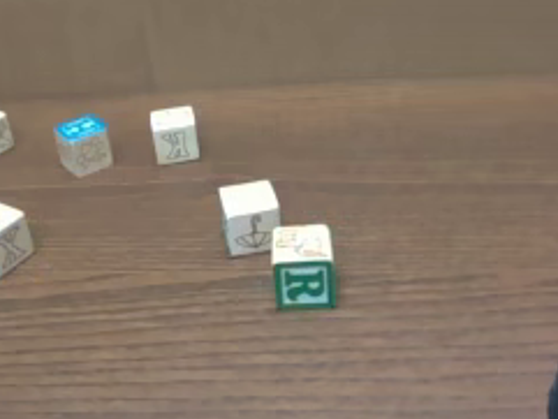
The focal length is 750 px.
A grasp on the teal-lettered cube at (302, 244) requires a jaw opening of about 2.8 cm.
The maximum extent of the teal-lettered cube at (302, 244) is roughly 4.0 cm.
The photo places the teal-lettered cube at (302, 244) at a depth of 37.8 cm.
